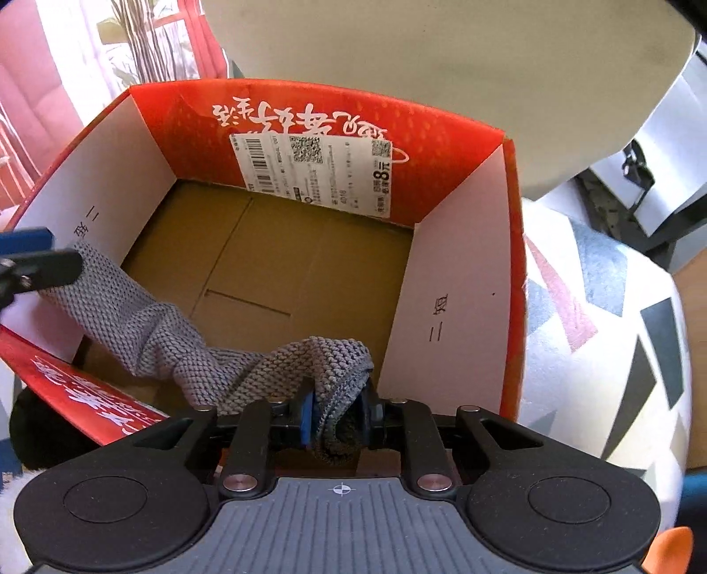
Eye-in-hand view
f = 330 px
The distance from the camera to the spot at pixel x=104, y=141 is 7.7 inches.
A string stretched from the spot at pixel x=96, y=137 to the spot at pixel x=204, y=202 would measure 4.9 inches.
Seen from the camera, the spot at pixel x=204, y=202 lies at a depth of 11.2 inches.
The depth of the spot at pixel x=457, y=36 is 6.3 inches.
The spot at pixel x=130, y=128 and the spot at pixel x=96, y=137 differ in depth, and the closer of them is the spot at pixel x=96, y=137.
